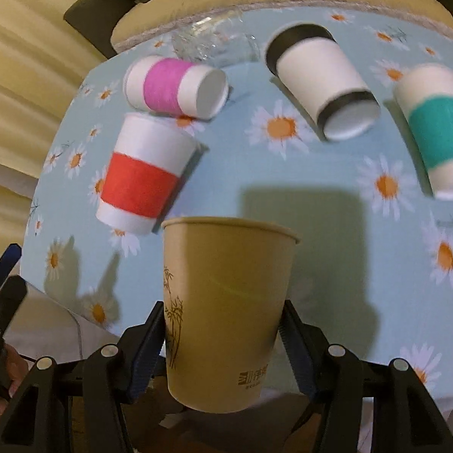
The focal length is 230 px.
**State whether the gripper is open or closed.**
The gripper is closed around an object, with its fingers held apart by it.

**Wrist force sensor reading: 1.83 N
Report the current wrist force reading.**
The wrist force sensor reads 1.83 N.

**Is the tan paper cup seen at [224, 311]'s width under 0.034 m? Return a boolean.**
False

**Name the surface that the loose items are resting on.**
A light blue, daisy-patterned table covering

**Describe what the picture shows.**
A black gripper holds a tan paper cup in front of a daisy-patterned table covering, where several white cups with colored bands lie near a clear glass.

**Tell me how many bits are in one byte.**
One byte has eight bits.

